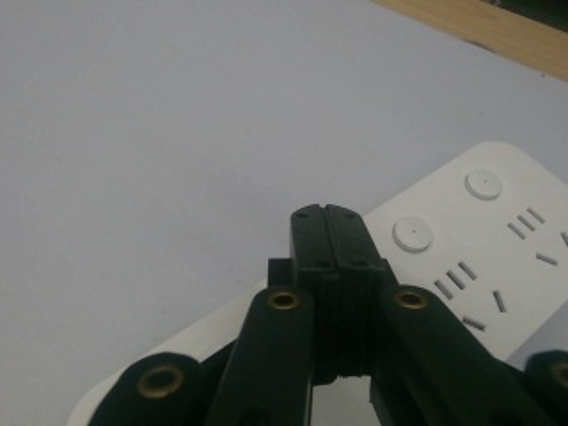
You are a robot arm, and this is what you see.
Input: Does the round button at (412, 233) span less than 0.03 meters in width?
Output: yes
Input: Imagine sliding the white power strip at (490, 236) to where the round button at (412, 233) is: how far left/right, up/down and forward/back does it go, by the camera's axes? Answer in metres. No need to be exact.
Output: left 0.03; up 0.00; back 0.00
